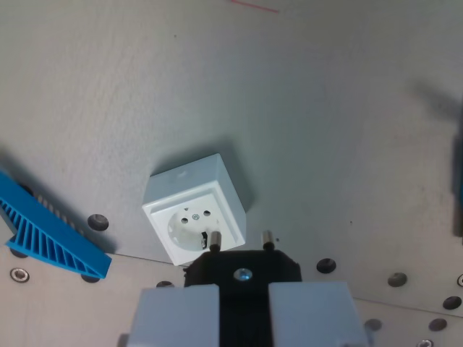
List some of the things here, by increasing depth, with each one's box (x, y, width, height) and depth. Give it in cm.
- white power socket: [143, 154, 103, 111]; 32.1 cm
- blue plastic bracket: [0, 173, 111, 105]; 35.7 cm

